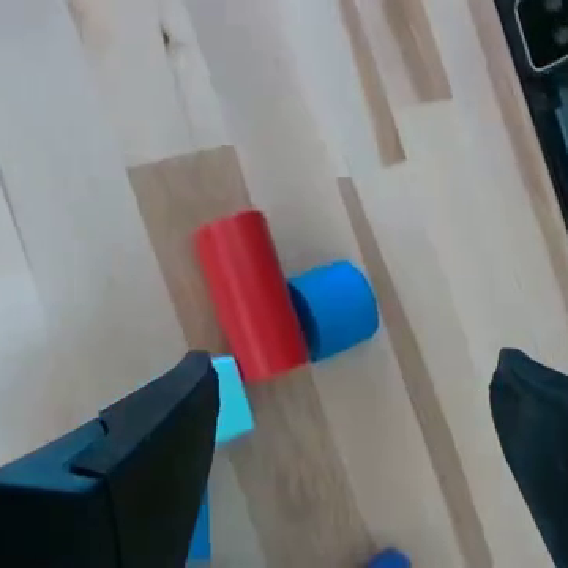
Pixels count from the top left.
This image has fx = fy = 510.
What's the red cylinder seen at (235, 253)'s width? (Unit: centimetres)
About 2.8 centimetres across.
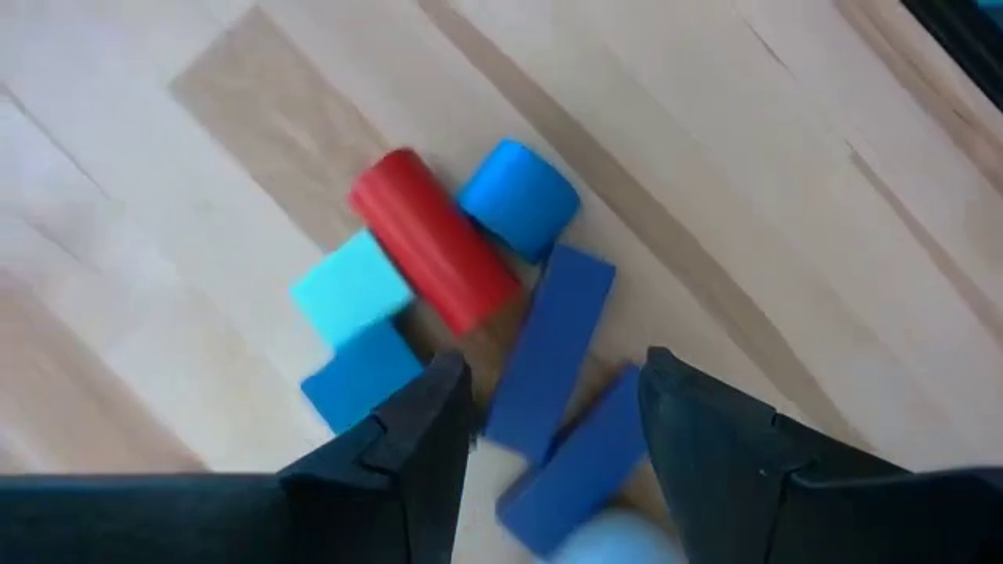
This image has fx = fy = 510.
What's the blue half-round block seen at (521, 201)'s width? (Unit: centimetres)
About 3.6 centimetres across.
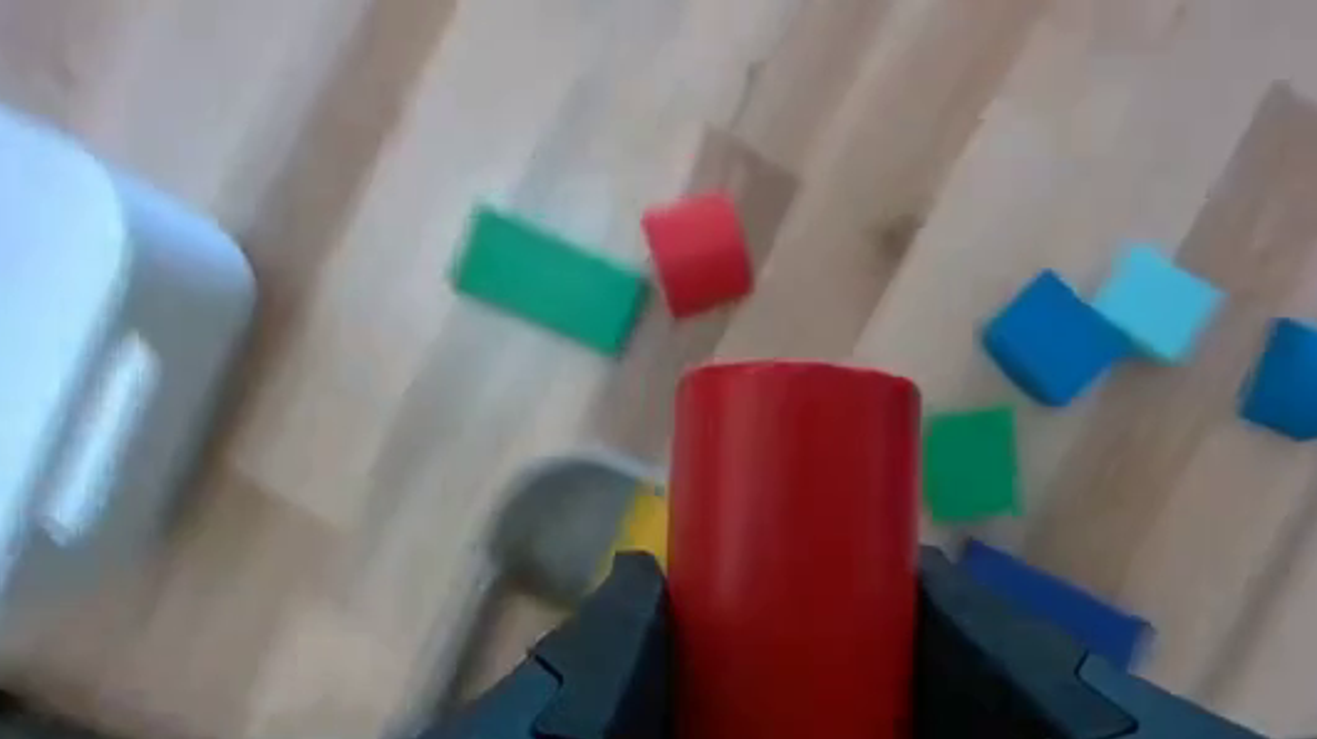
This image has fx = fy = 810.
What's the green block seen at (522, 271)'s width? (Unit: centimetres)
About 2.8 centimetres across.
